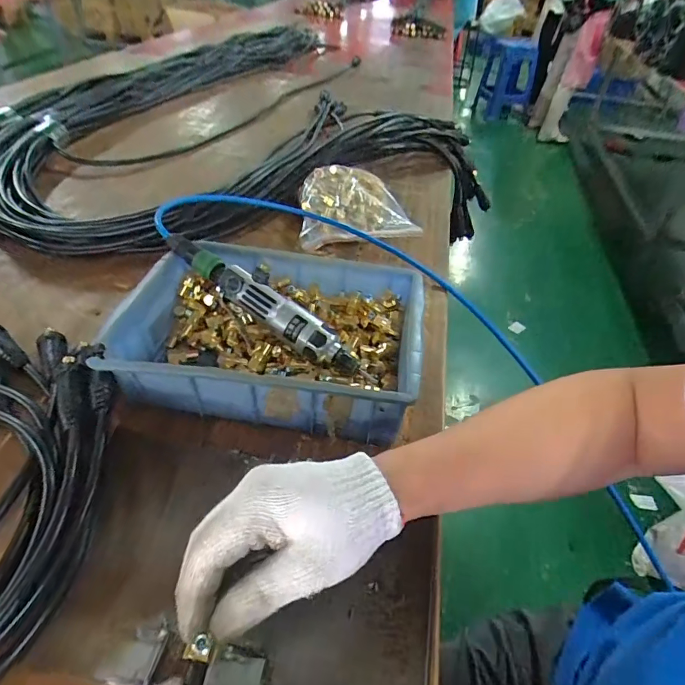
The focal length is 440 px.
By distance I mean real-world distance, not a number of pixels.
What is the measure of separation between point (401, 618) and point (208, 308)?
373mm

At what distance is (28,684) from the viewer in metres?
0.280

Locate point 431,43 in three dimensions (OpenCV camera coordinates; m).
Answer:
(0.442, -1.483, 2.196)

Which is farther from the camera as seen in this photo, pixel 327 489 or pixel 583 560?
pixel 583 560

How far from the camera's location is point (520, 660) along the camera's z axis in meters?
0.438

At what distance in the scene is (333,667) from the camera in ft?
0.956

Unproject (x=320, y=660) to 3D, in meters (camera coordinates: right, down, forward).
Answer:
(-0.014, 0.210, 0.293)

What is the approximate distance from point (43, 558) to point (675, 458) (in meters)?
0.477

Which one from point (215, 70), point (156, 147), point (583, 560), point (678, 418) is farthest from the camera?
point (215, 70)

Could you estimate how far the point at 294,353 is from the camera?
1.555ft

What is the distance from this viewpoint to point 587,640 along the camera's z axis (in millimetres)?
435

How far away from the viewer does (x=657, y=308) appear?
191.4 centimetres

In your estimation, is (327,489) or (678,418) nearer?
(327,489)

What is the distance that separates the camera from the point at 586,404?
1.149 ft

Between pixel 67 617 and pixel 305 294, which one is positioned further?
pixel 305 294

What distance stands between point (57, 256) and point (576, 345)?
1.888 meters

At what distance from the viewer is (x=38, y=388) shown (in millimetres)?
446

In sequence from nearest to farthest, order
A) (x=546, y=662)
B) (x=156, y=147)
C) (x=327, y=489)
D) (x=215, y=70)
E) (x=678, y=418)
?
(x=327, y=489) < (x=678, y=418) < (x=546, y=662) < (x=156, y=147) < (x=215, y=70)

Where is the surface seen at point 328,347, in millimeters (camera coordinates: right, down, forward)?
(-14, 5, 452)

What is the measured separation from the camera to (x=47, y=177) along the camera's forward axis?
0.805 metres

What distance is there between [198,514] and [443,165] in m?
0.928

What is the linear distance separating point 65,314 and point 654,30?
2816mm

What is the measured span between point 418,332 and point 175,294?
11.02 inches
